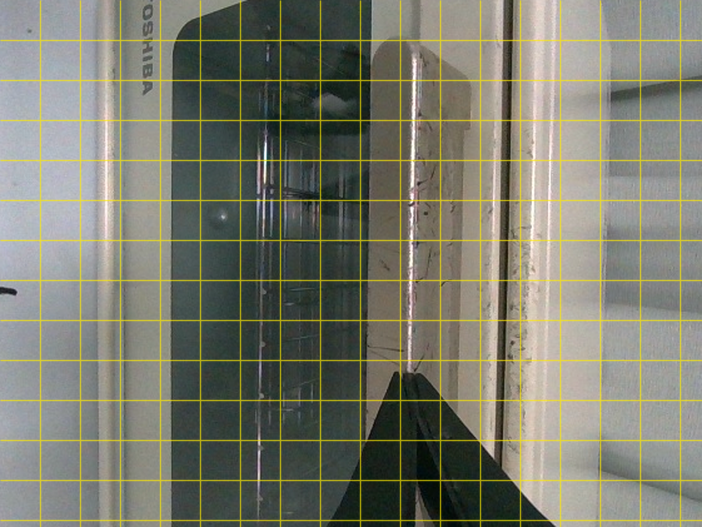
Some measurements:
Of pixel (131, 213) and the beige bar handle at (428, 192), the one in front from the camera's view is the beige bar handle at (428, 192).
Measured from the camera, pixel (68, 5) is 22 cm away.
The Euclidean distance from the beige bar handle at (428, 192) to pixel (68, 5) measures 21 cm.
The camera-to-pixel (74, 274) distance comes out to 23 cm.
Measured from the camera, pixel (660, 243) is 27 cm away.
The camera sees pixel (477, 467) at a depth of 7 cm.
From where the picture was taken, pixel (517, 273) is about 11 cm away.
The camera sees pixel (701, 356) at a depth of 25 cm.
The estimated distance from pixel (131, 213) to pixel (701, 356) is 29 cm.
